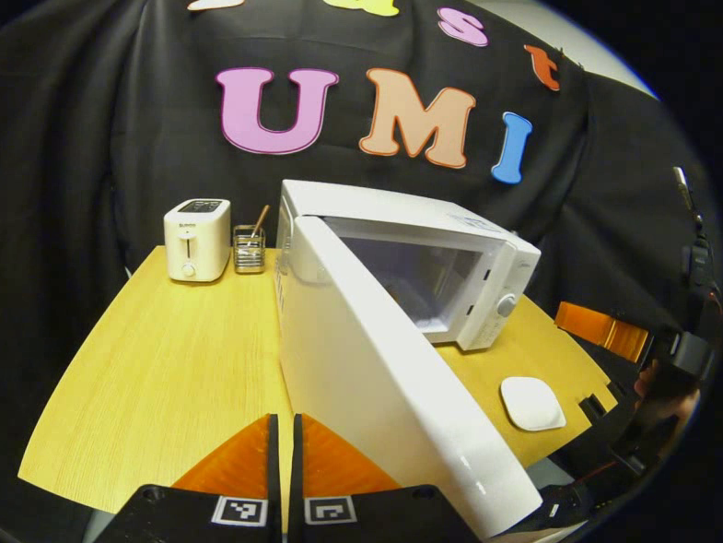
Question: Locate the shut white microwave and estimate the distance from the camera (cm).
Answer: This photo doesn't show any shut white microwave.

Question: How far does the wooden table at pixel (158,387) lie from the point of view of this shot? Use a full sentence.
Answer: The distance from the camera to the wooden table at pixel (158,387) is 27.7 cm.

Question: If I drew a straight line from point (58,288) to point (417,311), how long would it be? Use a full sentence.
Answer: A string stretched from point (58,288) to point (417,311) would measure 80.3 cm.

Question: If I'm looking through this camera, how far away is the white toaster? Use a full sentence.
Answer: Measured from the camera, the white toaster is 50.6 cm away.

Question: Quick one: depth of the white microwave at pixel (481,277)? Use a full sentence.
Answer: The camera sees the white microwave at pixel (481,277) at a depth of 46.9 cm.

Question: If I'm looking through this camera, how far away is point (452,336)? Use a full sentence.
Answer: The distance from the camera to point (452,336) comes out to 52.8 cm.

